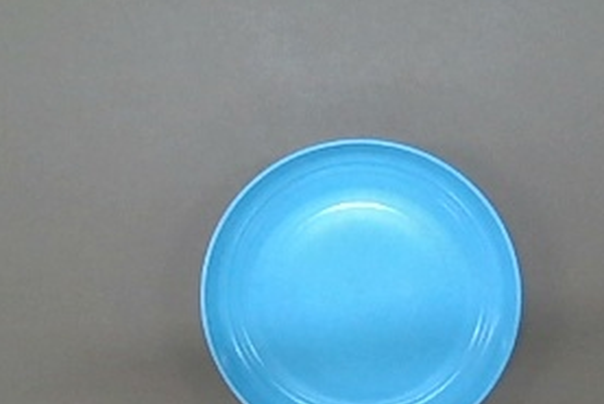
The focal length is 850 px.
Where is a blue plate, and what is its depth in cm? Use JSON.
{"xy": [360, 300], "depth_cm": 54.2}
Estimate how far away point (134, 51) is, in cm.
53.4
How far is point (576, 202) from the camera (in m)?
0.533
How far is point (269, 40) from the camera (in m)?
0.529
